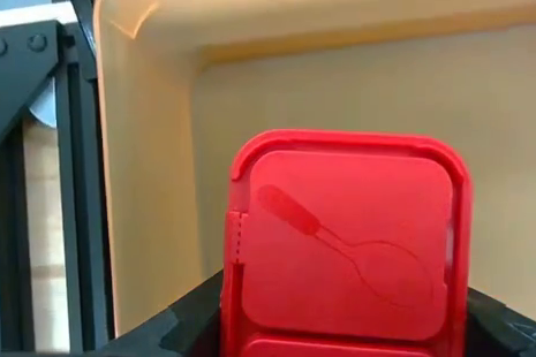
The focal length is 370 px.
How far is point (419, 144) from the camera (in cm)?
7.1
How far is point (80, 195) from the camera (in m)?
0.171
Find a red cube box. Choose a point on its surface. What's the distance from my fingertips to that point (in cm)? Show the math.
Where the fingertips would meet: at (324, 276), depth ≈ 11.0 cm
Red cube box: at (345, 271), depth ≈ 7.1 cm
Ahead = object depth - fingertip depth = 7.1 - 11.0 = -3.9 cm
Right of the fingertips ≈ 0.0 cm
Down from the fingertips ≈ -0.8 cm
Distance = sqrt(ahead^2 + right^2 + down^2) = sqrt((-3.9)^2 + 0.0^2 + (-0.8)^2) = 4.0 cm
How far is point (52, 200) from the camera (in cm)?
18.4
